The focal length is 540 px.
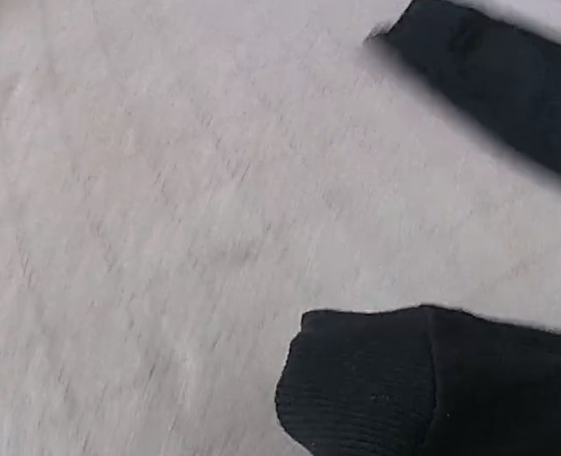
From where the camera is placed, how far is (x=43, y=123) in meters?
0.273

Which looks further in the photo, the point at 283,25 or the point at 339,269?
the point at 283,25

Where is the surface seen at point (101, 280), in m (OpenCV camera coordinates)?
(-0.076, 0.019, 0.217)

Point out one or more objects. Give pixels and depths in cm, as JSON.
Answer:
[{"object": "pale quilted bed", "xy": [18, 300], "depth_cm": 20.7}]

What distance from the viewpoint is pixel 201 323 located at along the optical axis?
210 millimetres

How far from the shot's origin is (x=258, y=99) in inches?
11.72

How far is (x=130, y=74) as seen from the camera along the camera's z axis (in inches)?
11.89

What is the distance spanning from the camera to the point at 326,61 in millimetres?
329

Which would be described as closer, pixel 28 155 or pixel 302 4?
pixel 28 155

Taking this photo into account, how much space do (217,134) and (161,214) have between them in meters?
0.059

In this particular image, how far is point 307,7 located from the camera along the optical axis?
370 mm

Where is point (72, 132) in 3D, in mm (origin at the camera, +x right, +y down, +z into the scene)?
(-111, -55, 270)

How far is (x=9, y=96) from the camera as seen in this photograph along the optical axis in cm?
28.6

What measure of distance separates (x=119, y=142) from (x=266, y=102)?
0.271 ft

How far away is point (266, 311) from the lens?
217mm

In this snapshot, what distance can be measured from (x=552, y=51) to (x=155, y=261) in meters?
0.304

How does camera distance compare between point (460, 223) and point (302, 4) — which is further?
point (302, 4)

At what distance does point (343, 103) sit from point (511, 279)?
0.137 meters
